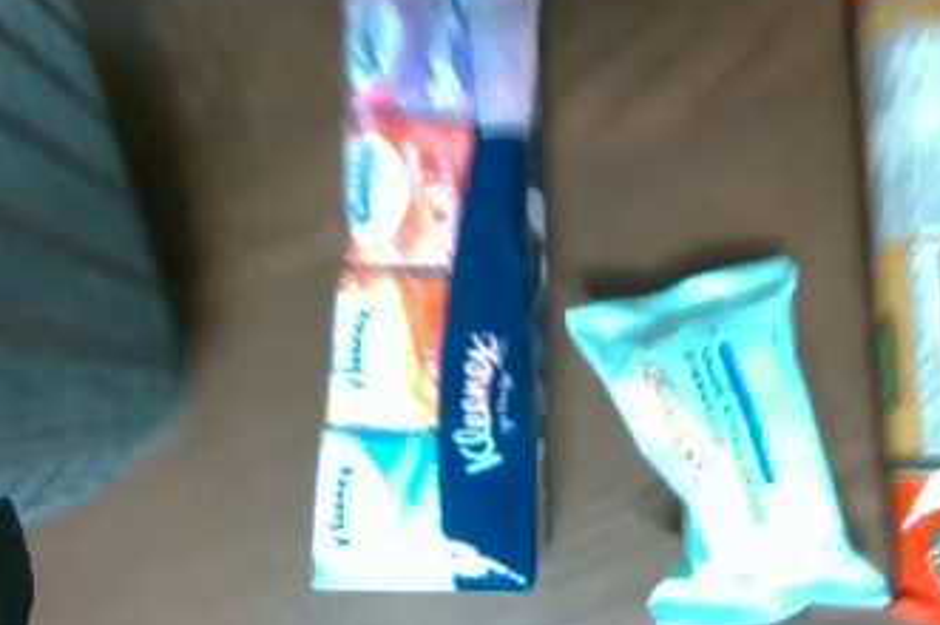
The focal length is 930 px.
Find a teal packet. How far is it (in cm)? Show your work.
Pixel: (691, 345)
Edge pixels: (678, 286), (774, 622)
Span in pixels = √((774 − 678)² + (622 − 286)²) = 349 px
True span ≈ 12.0 cm
Depth = focal length × true span ÷ span in pixels = 930 × 12.0 ÷ 349 = 32.0 cm
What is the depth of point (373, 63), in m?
0.333
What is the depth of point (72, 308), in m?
0.259
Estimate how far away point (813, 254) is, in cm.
36.3
